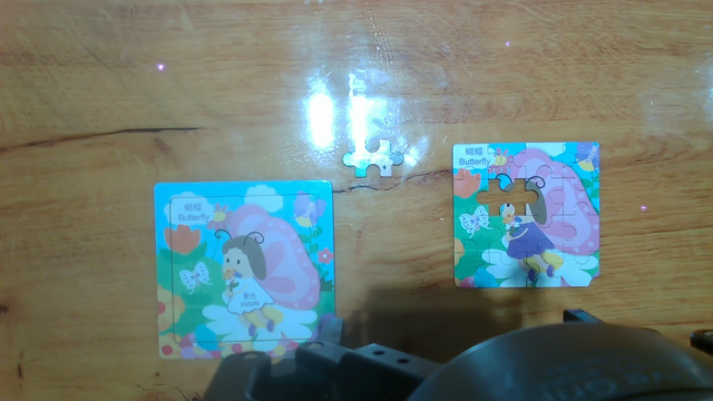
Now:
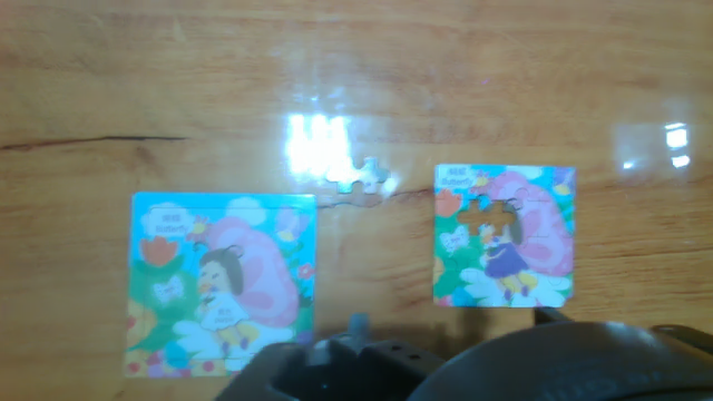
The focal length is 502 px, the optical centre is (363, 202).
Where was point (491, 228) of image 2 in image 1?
[513, 208]
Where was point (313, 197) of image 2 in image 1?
[328, 183]
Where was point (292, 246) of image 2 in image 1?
[311, 231]
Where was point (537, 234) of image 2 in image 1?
[562, 212]
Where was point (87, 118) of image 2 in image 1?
[104, 112]
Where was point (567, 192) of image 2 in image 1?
[592, 168]
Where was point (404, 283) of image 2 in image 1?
[423, 265]
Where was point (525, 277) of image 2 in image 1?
[550, 257]
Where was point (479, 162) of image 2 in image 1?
[497, 140]
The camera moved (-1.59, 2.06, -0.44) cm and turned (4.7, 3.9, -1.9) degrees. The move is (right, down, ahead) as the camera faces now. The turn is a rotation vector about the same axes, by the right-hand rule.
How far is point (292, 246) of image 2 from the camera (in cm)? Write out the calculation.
Match in image 1: (311, 231)
Lens distortion: small
Corrected for the turn = (311, 231) rotated by (-4.7, -3.9, 1.9) degrees = (274, 271)
Shift in y = 271 - 246 = 25 px
Pixels from centre = 271 - 202 = 69 px
Depth = (focal length * move down - pixels from centre * move ahead) / shift = (502 * 2.06 - 69 * (-0.44)) / 25 = (1034.12 - (-30.36)) / 25 = 1064.48 / 25 = 42.6 cm
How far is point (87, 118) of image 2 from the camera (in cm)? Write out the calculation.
Match in image 1: (104, 112)
Lens distortion: small
Corrected for the turn = (104, 112) rotated by (-4.7, -3.9, 1.9) degrees = (65, 142)
Shift in y = 142 - 118 = 24 px
Pixels from centre = 142 - 202 = -60 px
Depth = (focal length * move down - pixels from centre * move ahead) / shift = (502 * 2.06 - (-60) * (-0.44)) / 24 = (1034.12 - 26.4) / 24 = 1007.72 / 24 = 42.0 cm
